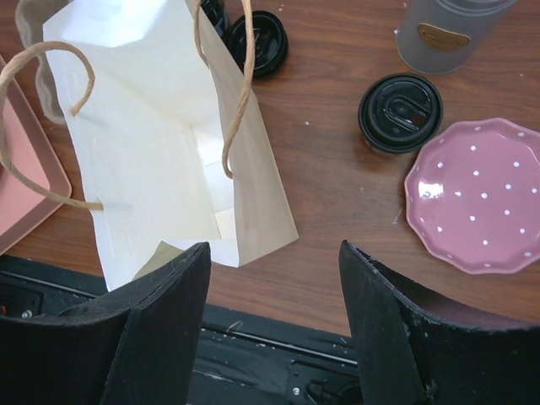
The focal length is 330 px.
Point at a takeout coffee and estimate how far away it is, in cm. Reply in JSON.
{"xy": [400, 112], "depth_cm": 35.7}
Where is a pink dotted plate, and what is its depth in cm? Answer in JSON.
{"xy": [477, 194], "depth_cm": 42.9}
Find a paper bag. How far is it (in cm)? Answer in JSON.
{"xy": [160, 126], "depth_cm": 38.8}
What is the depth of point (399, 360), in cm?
7.7
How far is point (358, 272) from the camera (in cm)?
11.5
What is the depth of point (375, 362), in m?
0.095
